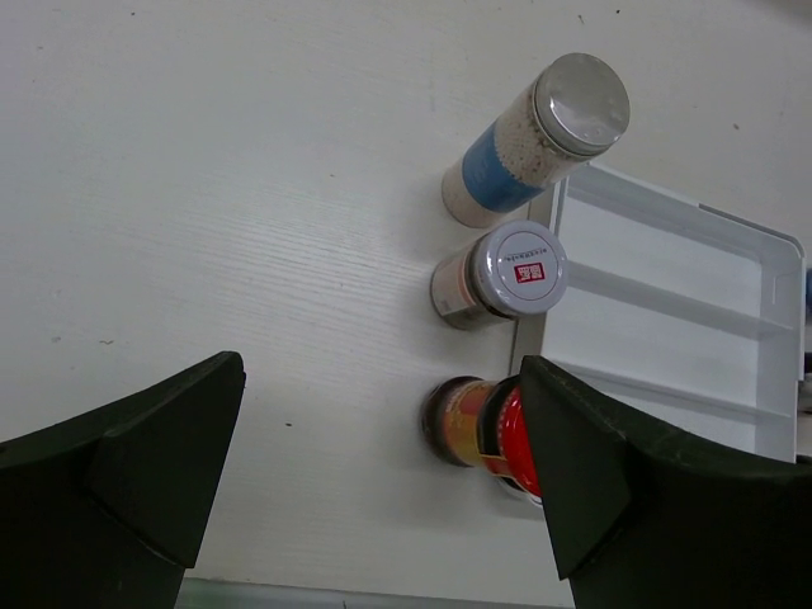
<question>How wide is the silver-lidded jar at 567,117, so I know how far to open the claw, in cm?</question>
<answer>approximately 5.4 cm</answer>
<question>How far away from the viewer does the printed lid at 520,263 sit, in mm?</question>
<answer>approximately 310 mm</answer>
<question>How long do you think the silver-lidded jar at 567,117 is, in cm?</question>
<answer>approximately 15.2 cm</answer>
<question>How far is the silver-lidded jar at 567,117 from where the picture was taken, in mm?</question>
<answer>approximately 270 mm</answer>
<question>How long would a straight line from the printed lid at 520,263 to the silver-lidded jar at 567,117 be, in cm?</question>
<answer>approximately 8.7 cm</answer>
